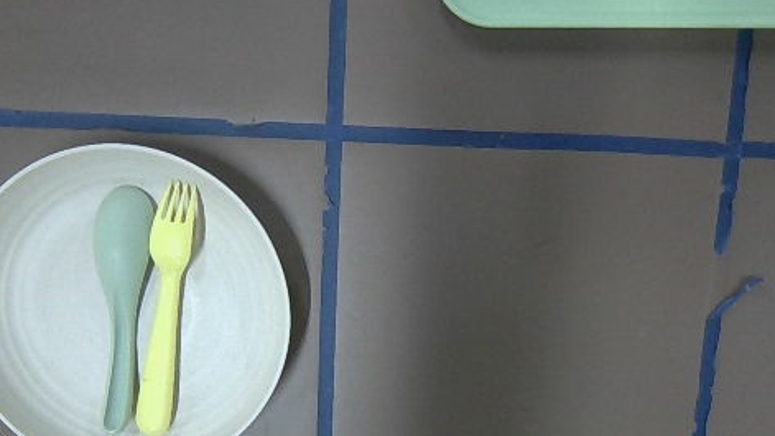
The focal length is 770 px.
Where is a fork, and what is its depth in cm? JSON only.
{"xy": [178, 209], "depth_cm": 45.2}
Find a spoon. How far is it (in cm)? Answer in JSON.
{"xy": [119, 239], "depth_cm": 45.3}
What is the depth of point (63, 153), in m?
0.435
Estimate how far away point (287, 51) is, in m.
0.451
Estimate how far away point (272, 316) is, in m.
0.469
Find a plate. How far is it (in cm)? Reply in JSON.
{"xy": [32, 320], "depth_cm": 47.4}
